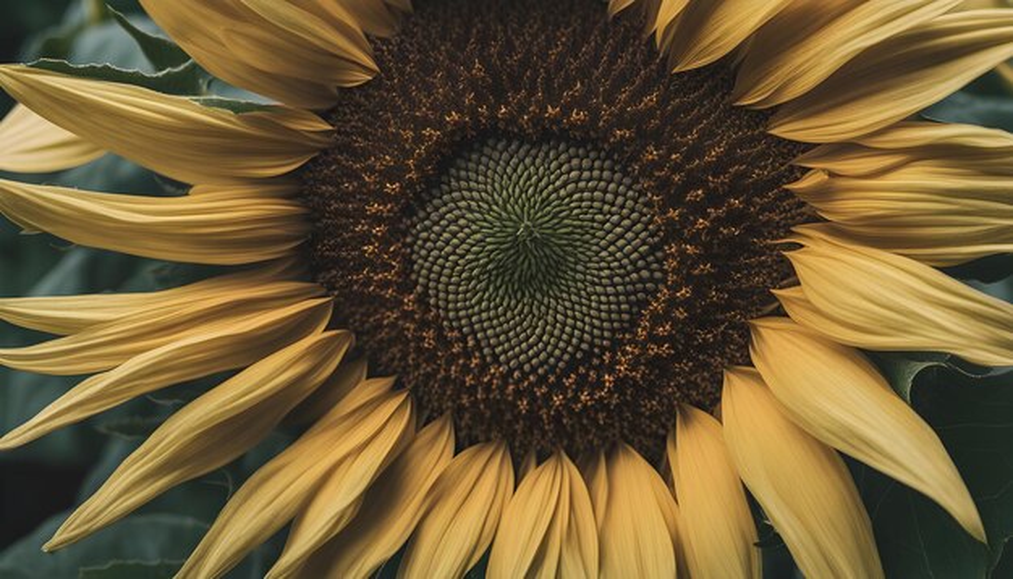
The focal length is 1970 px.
Point <672, 245> has a depth from the camera of 15.9 inches.
The green center floret at pixel <534, 249> has a depth from the camera of 16.0 inches.
Point <504, 199> has a depth from the camera of 16.1 inches.
The curved yellow petal at pixel <207, 432> has a depth from the camera of 15.7 inches.
Point <664, 380> has a depth from the camera of 16.2 inches.
Point <858, 138> has a depth from the camera of 15.1 inches.
The distance from the curved yellow petal at pixel <207, 432> to the green center floret at pixel <534, 249> is 3.0 inches.
